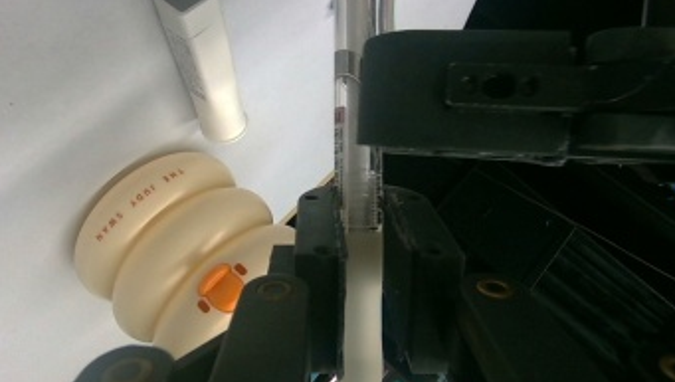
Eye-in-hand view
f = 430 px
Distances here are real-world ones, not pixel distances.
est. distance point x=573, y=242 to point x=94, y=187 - 1672 mm
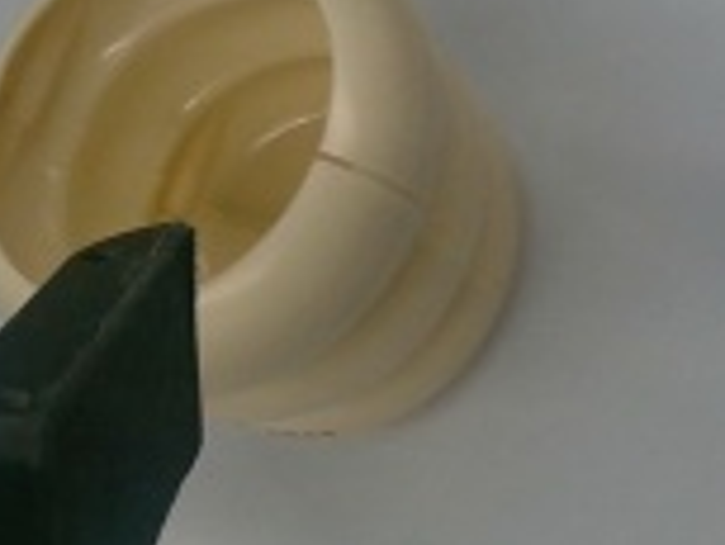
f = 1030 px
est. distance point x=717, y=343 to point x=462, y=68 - 104 mm
